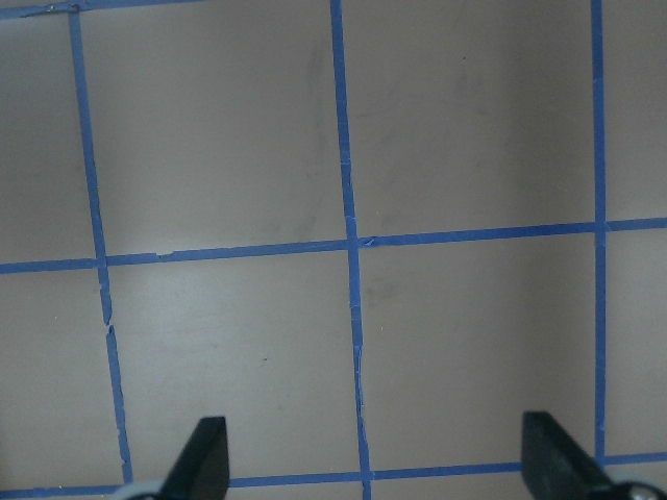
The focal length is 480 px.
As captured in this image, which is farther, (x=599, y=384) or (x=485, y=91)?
(x=599, y=384)

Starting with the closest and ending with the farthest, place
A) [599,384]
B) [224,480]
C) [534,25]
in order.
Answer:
[224,480], [534,25], [599,384]

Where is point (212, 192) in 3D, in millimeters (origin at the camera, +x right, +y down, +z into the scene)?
(-117, -57, 460)

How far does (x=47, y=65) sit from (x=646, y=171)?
569 mm

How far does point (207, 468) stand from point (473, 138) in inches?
15.75

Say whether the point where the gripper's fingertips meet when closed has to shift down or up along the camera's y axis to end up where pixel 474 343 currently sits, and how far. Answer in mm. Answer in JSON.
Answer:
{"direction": "down", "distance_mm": 32}

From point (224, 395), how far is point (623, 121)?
1.522ft

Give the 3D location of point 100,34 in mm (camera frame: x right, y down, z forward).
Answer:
(-216, -200, 444)

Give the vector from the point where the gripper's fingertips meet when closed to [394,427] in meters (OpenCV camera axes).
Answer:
(0.048, 0.119, 0.326)

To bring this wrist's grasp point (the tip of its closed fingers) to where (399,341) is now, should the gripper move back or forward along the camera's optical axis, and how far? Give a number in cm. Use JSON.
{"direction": "forward", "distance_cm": 31.6}

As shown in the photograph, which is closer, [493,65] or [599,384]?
[493,65]

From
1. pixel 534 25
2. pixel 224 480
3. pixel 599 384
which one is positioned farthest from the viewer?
pixel 599 384

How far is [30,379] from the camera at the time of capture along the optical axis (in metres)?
0.483

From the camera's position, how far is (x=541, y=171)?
17.90 inches

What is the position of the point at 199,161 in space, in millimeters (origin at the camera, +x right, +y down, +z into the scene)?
(-128, -85, 457)

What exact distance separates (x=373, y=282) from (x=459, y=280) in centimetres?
8.3

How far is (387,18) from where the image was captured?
440 mm

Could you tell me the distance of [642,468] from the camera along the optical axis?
1.601ft

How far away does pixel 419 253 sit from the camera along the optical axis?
0.466m

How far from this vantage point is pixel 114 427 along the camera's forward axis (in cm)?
48.9

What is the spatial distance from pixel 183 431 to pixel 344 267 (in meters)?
0.234

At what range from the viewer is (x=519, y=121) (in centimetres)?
45.0

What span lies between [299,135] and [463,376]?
28.3 centimetres

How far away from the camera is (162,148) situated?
1.496 ft

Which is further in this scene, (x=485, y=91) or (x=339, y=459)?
(x=339, y=459)

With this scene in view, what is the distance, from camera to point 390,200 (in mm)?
460

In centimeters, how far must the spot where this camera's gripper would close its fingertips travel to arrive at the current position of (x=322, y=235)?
31.4
